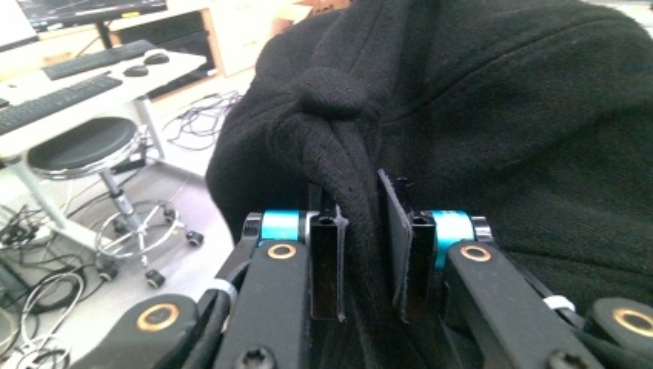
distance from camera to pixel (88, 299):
1.268m
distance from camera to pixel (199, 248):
1.442m
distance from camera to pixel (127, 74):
1.292m
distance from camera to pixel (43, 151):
1.033m
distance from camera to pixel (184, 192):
1.736m
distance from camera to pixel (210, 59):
2.572m
